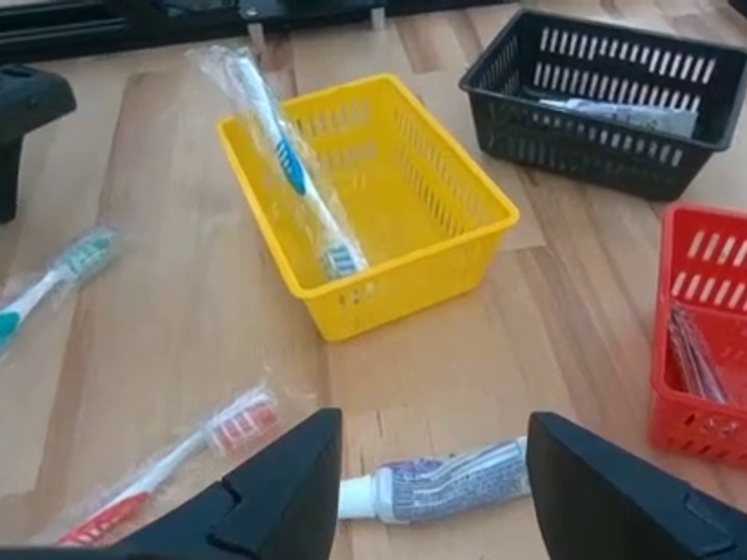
### How far away along the pointing direction is the toothpaste at (422, 490) from the gripper fingertips? No need to be exact.
about 11 centimetres

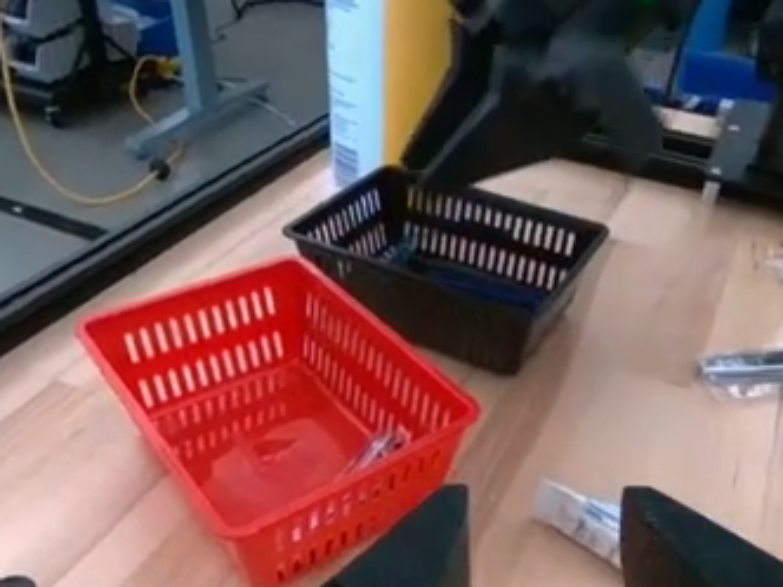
### How far away along the pointing direction is the small white toothpaste tube at (586, 517) from the gripper fingertips? No need to be exact.
about 18 centimetres

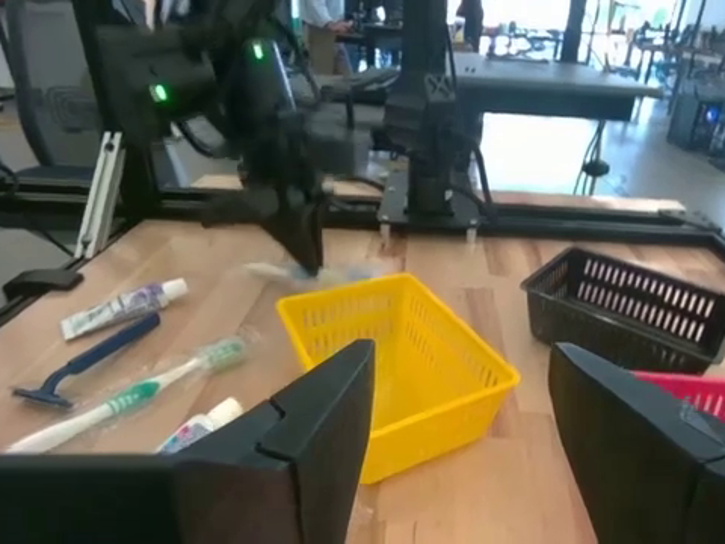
### How far away along the pointing direction is the toothbrush at (221, 354) from the gripper fingertips? No need to be exact.
about 24 centimetres

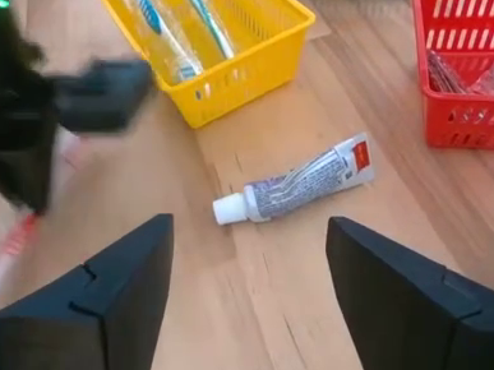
### How far away along the pointing direction is the yellow basket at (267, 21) from the gripper fingertips? No need to be exact.
about 25 centimetres

